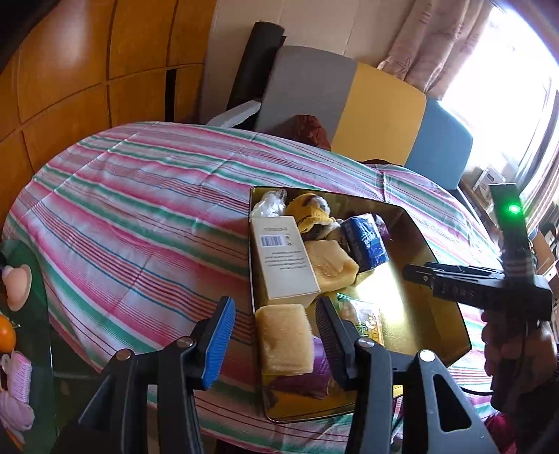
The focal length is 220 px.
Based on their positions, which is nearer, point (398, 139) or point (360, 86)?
point (360, 86)

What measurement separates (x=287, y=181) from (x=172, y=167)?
0.753 feet

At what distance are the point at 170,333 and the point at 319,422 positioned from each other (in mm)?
174

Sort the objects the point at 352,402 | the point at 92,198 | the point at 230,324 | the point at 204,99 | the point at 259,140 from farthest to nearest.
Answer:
1. the point at 204,99
2. the point at 259,140
3. the point at 92,198
4. the point at 352,402
5. the point at 230,324

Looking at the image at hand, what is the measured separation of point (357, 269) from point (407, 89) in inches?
40.07

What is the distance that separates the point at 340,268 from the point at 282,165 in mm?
291

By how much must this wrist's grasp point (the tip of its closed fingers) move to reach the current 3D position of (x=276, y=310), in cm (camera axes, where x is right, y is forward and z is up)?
(0.1, 2.8, -1.6)

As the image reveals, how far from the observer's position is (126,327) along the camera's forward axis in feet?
0.573

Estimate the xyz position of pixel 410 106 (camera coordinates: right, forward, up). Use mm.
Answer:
(637, 705, 645)

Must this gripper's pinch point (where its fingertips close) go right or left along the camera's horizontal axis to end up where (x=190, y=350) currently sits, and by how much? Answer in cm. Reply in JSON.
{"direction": "left", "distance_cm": 3.2}

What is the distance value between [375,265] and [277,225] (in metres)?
0.137

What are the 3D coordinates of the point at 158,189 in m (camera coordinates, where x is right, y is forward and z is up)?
(-0.200, 0.323, 0.094)

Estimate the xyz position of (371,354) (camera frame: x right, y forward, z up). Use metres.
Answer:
(0.036, 0.066, -0.041)

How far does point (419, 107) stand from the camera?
69.2 cm

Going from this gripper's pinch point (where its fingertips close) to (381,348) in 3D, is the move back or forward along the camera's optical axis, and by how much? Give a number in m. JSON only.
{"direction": "back", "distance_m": 0.062}

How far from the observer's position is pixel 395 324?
24.0 centimetres

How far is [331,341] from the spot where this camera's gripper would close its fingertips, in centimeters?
5.2

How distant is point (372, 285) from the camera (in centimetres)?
27.6

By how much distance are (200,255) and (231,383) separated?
0.157 m

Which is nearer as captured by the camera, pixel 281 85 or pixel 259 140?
pixel 259 140

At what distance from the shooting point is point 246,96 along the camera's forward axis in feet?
2.950

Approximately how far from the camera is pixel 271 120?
91.1 cm

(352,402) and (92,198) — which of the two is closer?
(352,402)

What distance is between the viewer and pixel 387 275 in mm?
294

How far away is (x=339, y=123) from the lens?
84.5 cm

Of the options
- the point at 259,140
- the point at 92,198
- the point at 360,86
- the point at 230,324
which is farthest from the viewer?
the point at 360,86

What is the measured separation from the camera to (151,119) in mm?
800
